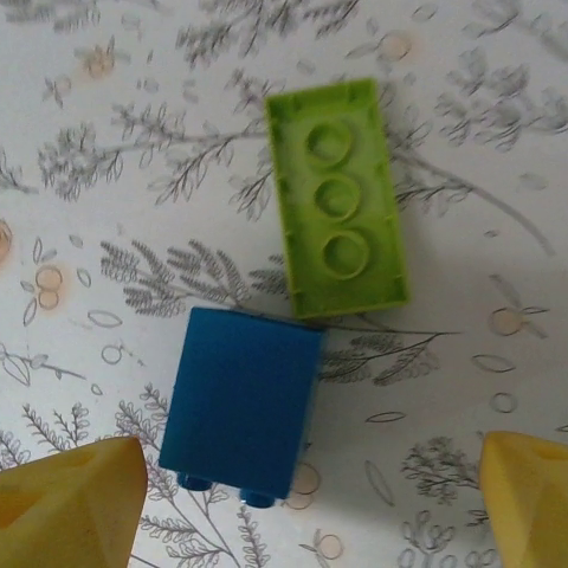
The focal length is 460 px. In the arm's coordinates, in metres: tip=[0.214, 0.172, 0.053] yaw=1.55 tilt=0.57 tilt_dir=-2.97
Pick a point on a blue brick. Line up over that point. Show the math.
Blue brick: pixel (239, 404)
Going straight down, the gripper lands at: (328, 424)
Error right in the picture ≈ -0.018 m
Error up in the picture ≈ 0.010 m
Picture right, in the arm's axes = (cos(yaw), sin(yaw)) = (cos(1.55), sin(1.55)) = (0.021, 1.000)
Picture up, in the arm's axes = (-sin(yaw), cos(yaw)) = (-1.000, 0.021)
Move = error right * picture right + error up * picture up = -0.018 * (0.021, 1.000) + 0.010 * (-1.000, 0.021) = (-0.010, -0.018) m
Goal = tip + move = (0.214, 0.172) + (-0.010, -0.018) = (0.204, 0.154) m
Distance to move = sqrt((-0.010)^2 + (-0.018)^2) = 0.021 m
Already lined up (within 0.02 m)? 0.021 >= 0.02, so no
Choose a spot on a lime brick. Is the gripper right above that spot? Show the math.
Lime brick: pixel (336, 195)
Going straight down, the gripper lands at: (328, 424)
Error right in the picture ≈ 0.005 m
Error up in the picture ≈ 0.063 m
Picture right, in the arm's axes = (cos(yaw), sin(yaw)) = (cos(1.55), sin(1.55)) = (0.021, 1.000)
Picture up, in the arm's axes = (-sin(yaw), cos(yaw)) = (-1.000, 0.021)
Move = error right * picture right + error up * picture up = 0.005 * (0.021, 1.000) + 0.063 * (-1.000, 0.021) = (-0.063, 0.006) m
Goal = tip + move = (0.214, 0.172) + (-0.063, 0.006) = (0.151, 0.178) m
Distance to move = sqrt((-0.063)^2 + 0.006^2) = 0.063 m
Lined up (within 0.02 m)? 0.063 >= 0.02, so no
